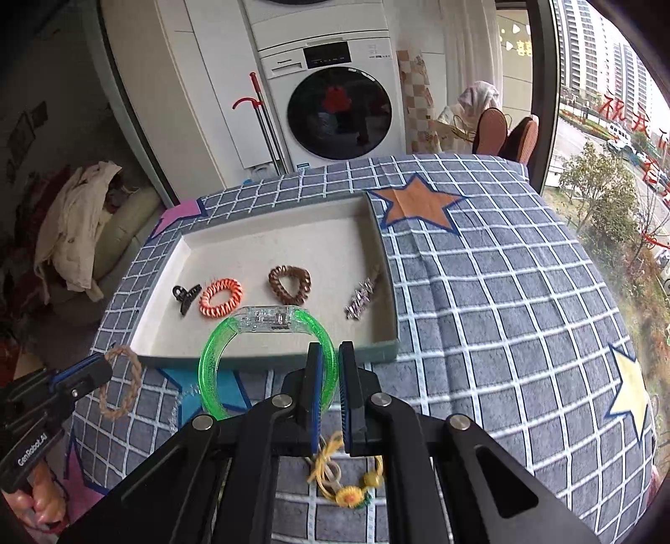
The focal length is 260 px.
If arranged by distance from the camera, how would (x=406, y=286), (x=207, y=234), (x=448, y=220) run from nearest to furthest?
(x=406, y=286), (x=448, y=220), (x=207, y=234)

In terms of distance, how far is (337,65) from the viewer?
828 mm

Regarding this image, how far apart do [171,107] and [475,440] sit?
3.864 feet

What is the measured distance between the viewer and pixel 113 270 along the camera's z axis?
0.834 meters

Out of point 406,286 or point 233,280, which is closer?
point 406,286

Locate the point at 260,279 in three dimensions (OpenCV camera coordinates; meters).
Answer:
(-0.078, -0.008, 0.293)

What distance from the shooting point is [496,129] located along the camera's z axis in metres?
0.556

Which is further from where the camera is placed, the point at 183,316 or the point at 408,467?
the point at 183,316

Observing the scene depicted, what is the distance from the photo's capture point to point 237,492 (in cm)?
4.2

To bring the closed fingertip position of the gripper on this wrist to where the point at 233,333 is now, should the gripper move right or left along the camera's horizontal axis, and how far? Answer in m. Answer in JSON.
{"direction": "left", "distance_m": 0.056}

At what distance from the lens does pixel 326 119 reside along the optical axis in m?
1.040

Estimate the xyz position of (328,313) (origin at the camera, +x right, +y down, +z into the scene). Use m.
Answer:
(0.000, 0.027, 0.246)

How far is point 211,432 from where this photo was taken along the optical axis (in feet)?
0.204

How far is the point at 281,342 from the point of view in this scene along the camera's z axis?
9.26 inches

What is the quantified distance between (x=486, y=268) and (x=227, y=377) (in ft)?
0.954

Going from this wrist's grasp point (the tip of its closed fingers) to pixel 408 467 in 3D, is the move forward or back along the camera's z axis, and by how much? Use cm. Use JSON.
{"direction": "back", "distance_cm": 8.0}

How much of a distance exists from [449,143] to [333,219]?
2.674 feet

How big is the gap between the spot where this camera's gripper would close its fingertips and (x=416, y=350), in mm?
109

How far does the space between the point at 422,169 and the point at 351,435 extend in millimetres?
436

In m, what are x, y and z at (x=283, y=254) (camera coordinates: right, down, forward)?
(-0.055, -0.039, 0.314)

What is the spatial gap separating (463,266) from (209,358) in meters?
0.253

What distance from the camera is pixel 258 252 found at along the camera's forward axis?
32.6cm

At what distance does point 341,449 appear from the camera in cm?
16.7

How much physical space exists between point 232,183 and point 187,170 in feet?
0.775

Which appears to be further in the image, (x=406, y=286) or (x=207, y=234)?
(x=207, y=234)

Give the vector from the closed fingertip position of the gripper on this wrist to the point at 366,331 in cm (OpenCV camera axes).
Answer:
(3.3, 0.4, 9.7)

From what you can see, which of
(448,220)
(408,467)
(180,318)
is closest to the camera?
(408,467)
